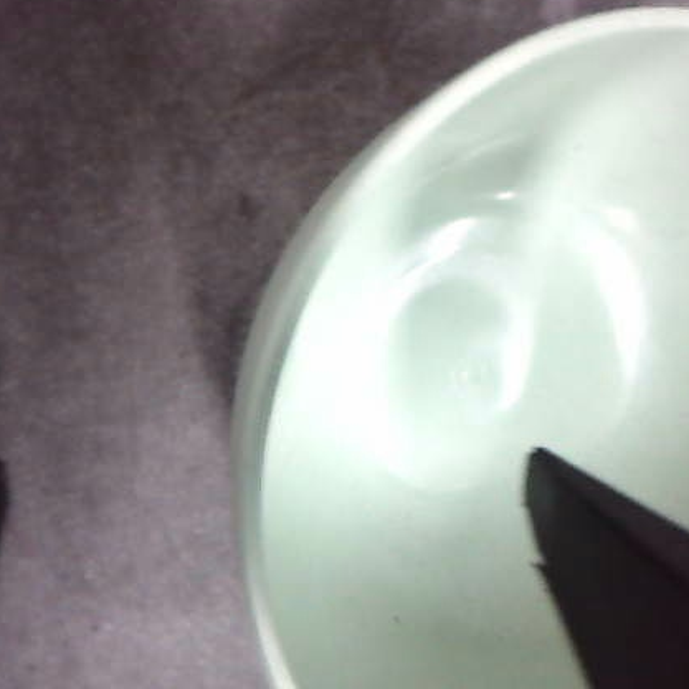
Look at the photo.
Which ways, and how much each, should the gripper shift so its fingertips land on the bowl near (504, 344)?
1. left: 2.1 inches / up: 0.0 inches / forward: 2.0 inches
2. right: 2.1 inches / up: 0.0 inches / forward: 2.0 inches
2
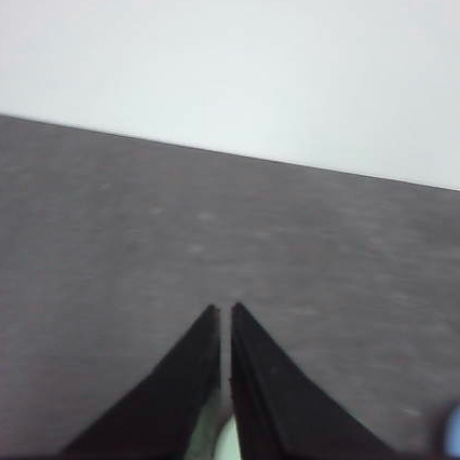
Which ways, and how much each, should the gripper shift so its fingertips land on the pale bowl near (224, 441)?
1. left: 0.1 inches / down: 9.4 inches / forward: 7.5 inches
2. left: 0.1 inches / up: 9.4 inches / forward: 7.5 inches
1
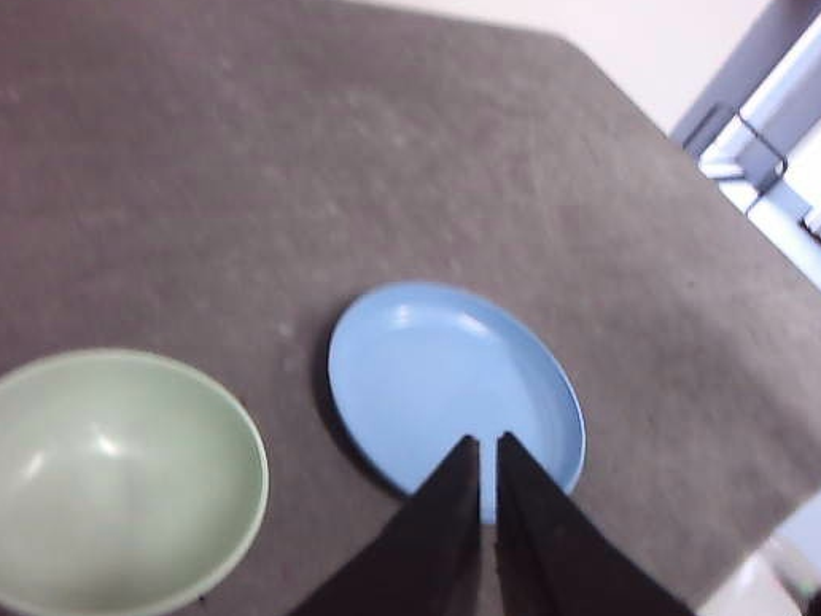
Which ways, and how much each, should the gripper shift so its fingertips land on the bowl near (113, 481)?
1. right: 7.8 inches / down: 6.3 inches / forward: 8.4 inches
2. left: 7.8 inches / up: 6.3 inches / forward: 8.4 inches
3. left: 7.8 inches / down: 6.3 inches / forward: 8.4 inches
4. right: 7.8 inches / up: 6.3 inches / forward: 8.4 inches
3
